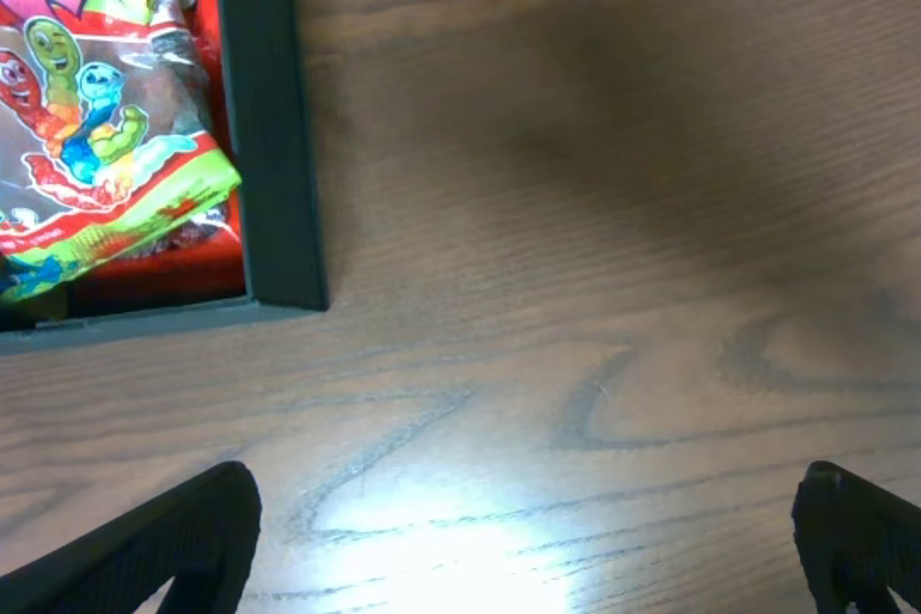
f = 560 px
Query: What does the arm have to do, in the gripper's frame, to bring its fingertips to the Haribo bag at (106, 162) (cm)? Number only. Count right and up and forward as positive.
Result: (-14.3, 3.7, 11.7)
